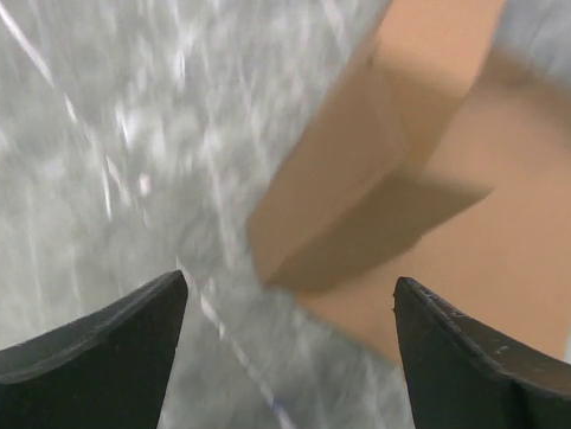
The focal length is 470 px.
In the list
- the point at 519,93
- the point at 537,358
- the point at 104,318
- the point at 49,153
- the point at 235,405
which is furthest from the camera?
the point at 519,93

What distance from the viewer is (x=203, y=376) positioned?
0.207 meters

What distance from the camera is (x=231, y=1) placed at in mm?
300

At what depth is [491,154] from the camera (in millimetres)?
302

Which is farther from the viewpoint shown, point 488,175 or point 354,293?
point 488,175

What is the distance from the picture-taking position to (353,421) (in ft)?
0.704

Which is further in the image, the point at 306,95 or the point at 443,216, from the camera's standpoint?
the point at 306,95

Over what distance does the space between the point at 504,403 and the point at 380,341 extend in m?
0.172

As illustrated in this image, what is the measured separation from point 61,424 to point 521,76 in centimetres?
36.7

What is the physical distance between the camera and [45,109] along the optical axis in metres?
0.240

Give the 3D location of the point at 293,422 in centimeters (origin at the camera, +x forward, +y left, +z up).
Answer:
(20.8, -0.4, -9.5)

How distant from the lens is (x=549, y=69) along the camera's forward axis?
353 mm

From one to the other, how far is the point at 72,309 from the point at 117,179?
0.067m

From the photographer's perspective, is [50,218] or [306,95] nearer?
[50,218]

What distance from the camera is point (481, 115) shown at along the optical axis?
314mm

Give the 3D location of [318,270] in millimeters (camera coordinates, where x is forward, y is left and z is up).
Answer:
(195, -14, -24)

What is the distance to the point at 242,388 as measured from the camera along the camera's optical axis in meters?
0.209

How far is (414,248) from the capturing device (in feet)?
0.849

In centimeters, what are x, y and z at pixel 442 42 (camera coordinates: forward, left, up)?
(12.0, -4.1, 4.5)

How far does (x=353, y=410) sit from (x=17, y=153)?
20.3cm

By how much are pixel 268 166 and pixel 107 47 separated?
11.1cm

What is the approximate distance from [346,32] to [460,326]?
0.261 metres

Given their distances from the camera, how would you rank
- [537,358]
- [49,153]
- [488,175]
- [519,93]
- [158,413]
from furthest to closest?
[519,93], [488,175], [49,153], [158,413], [537,358]
